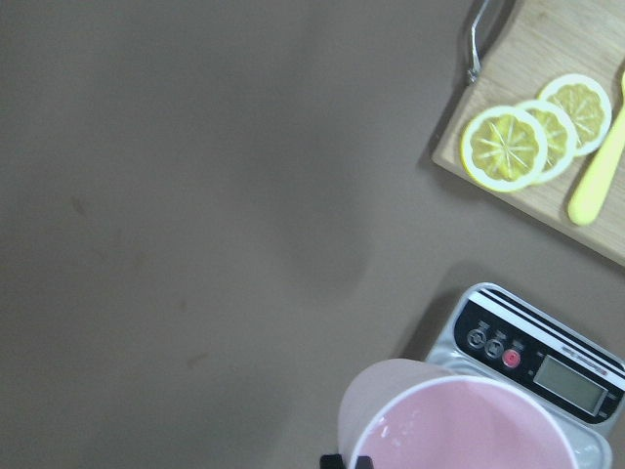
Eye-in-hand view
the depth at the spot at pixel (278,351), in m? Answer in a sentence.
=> The depth of the spot at pixel (278,351) is 0.311m.
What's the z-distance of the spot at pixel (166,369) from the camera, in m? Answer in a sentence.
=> The spot at pixel (166,369) lies at roughly 0.302m from the camera.
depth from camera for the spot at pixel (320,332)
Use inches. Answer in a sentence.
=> The range from the camera to the spot at pixel (320,332) is 12.4in.
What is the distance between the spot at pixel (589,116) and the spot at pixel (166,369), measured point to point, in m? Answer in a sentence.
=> The distance from the spot at pixel (589,116) to the spot at pixel (166,369) is 0.337m.
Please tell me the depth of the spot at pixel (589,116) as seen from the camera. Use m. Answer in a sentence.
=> The spot at pixel (589,116) lies at roughly 0.315m from the camera.
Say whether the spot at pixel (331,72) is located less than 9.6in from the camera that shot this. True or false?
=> false
